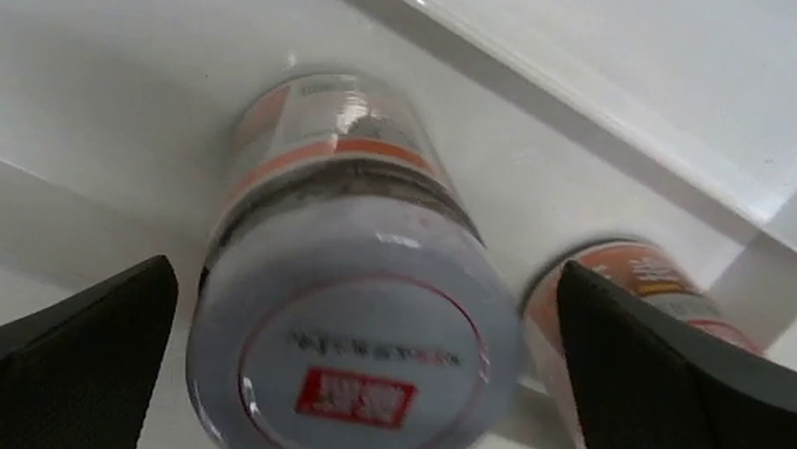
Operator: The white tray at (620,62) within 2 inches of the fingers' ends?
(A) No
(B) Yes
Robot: A
